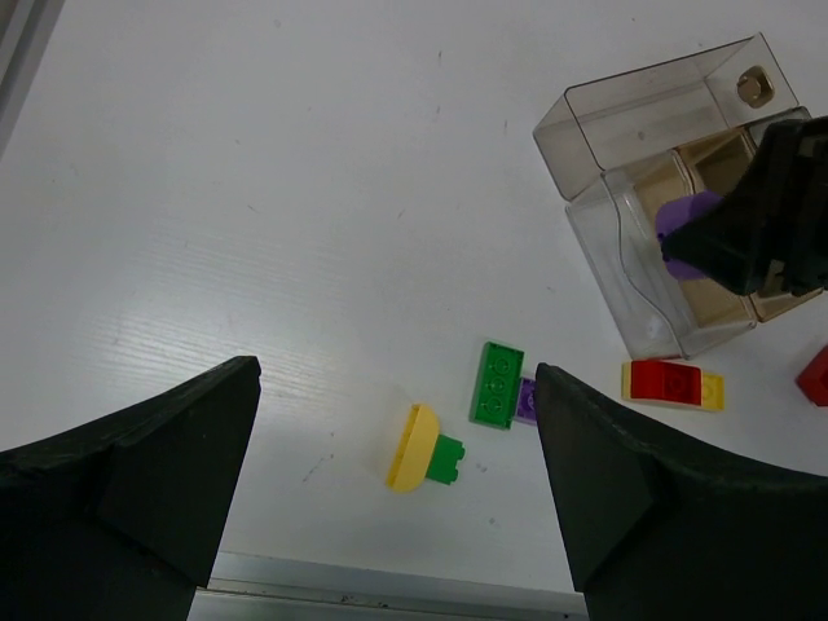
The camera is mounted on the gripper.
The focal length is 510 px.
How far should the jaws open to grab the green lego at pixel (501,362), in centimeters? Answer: 3.4
